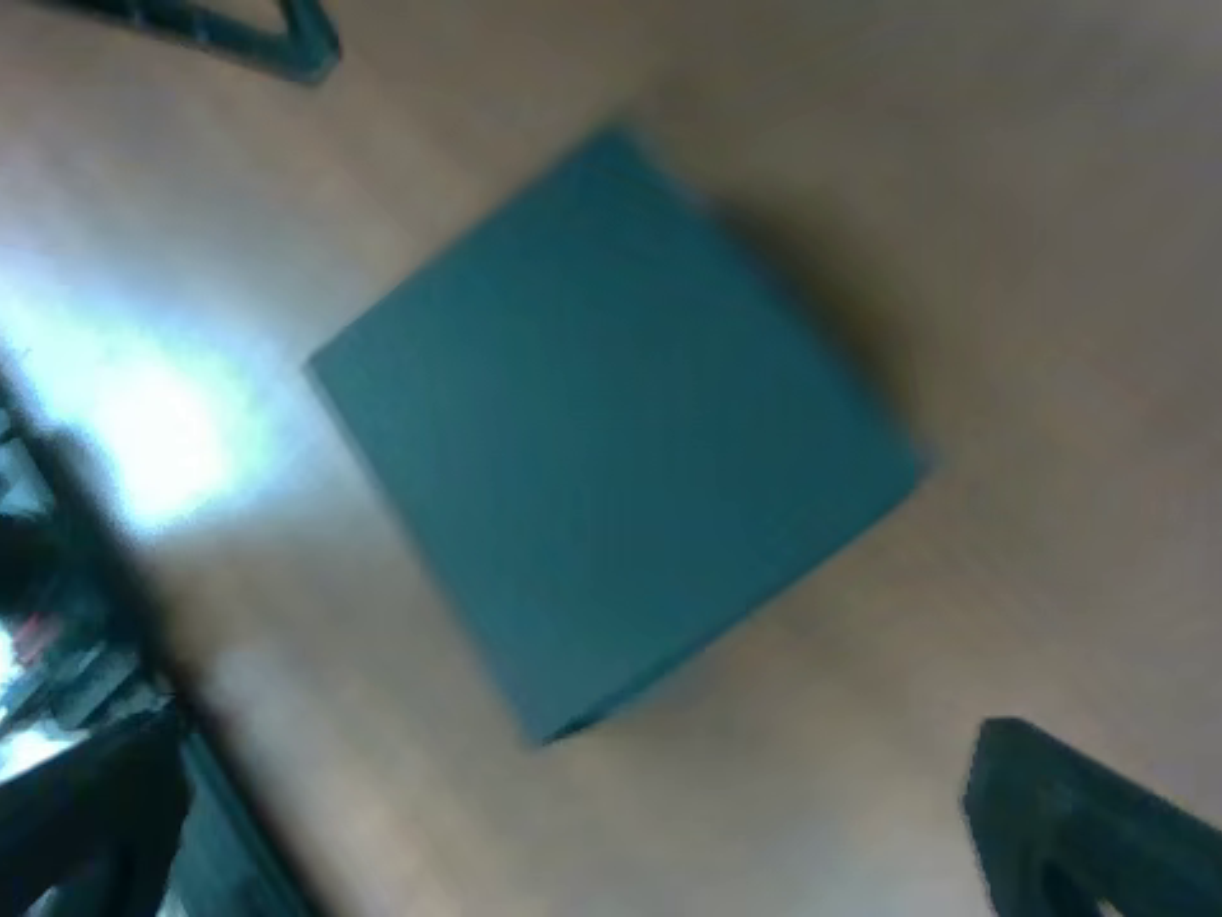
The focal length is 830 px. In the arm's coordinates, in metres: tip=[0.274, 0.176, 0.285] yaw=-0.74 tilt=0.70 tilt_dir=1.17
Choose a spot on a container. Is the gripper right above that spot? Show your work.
Container: at (609, 421)
Spot straight below the gripper: (759, 675)
Error right in the picture ≈ -0.049 m
Error up in the picture ≈ 0.101 m
Picture right, in the arm's axes = (cos(yaw), sin(yaw)) = (cos(-0.74), sin(-0.74)) = (0.738, -0.674)
Picture up, in the arm's axes = (-sin(yaw), cos(yaw)) = (0.674, 0.738)
Move = error right × picture right + error up × picture up = -0.049 × (0.738, -0.674) + 0.101 × (0.674, 0.738) = (0.032, 0.108) m
Target = tip + move = (0.274, 0.176) + (0.032, 0.108) = (0.306, 0.284) m
Length of the move = √(0.032² + 0.108²) = 0.113 m
Lined up (within 0.02 m)? 0.113 ≥ 0.02, so no
